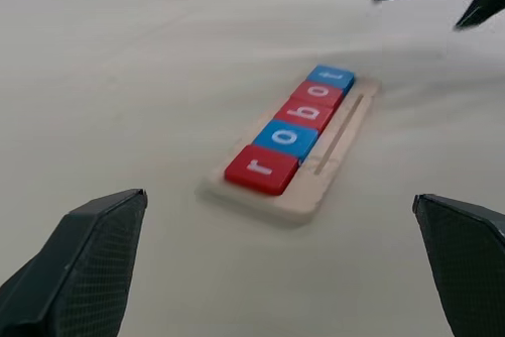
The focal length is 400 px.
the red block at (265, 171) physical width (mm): 30
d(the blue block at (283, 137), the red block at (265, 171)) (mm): 33
